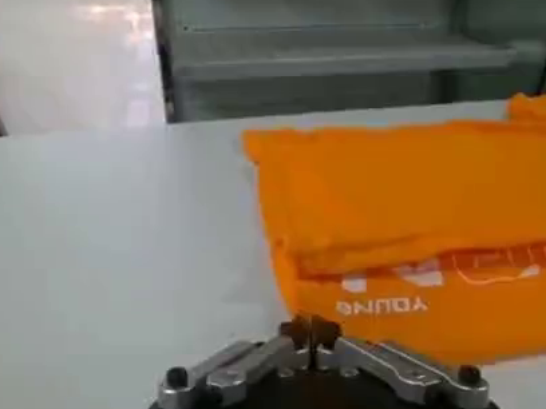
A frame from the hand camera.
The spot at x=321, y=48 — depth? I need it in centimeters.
about 115.8 cm
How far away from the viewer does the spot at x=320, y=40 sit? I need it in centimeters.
about 123.6 cm
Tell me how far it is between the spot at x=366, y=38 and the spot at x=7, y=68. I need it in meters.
about 1.144 m
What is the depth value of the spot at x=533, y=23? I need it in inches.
about 44.8 in
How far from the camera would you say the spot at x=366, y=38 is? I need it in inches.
about 50.3 in
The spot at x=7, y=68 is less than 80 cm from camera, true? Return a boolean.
false
